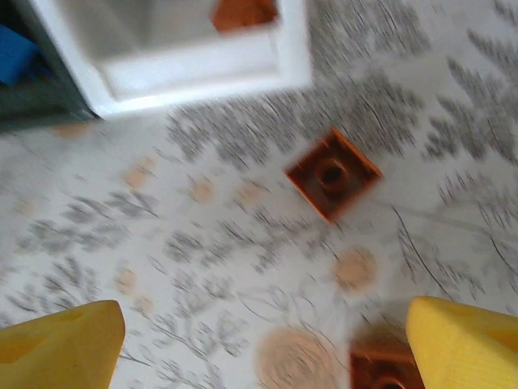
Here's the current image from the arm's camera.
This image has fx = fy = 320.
Tell me whether the orange-brown lego at pixel column 335, row 174 is left or right of the end effector.

right

Tell me the distance between the camera and the blue block. (in m)

0.197 m

What is the up/down distance the TCP must travel in the tool frame to align with the blue block? (in m)

up 0.070 m

would 0.036 m of forward travel leave the gripper short of the orange-brown lego at pixel column 335, row 174

yes

